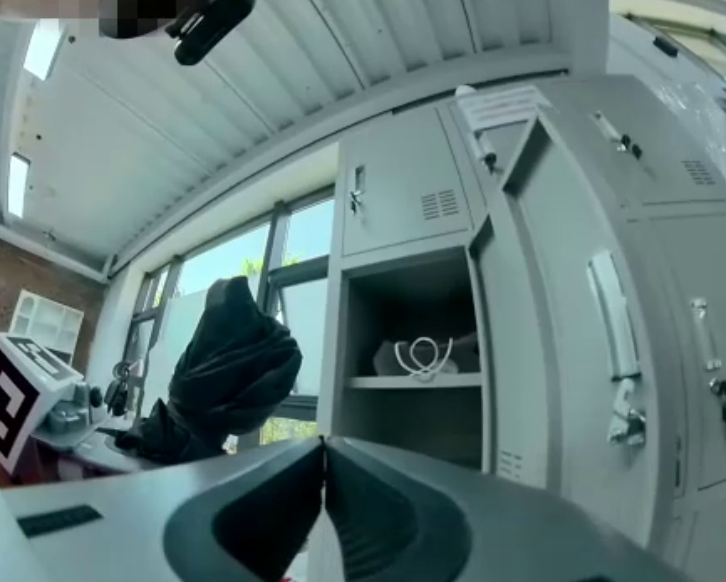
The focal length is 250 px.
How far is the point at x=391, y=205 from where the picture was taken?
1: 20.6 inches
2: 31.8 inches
1: 20.6 inches
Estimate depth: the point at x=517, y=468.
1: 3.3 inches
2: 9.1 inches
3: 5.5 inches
2: 9.1 inches
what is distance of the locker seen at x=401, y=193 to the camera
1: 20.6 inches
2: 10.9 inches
1: 20.6 inches
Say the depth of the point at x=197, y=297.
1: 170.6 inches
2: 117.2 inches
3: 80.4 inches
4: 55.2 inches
3: 80.4 inches
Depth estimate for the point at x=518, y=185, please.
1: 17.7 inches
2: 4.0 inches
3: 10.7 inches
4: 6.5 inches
3: 10.7 inches
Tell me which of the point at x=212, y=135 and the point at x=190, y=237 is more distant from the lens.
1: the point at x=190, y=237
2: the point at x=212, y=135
1: the point at x=190, y=237
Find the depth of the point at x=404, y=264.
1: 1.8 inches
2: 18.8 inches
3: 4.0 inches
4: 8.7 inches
2: 18.8 inches
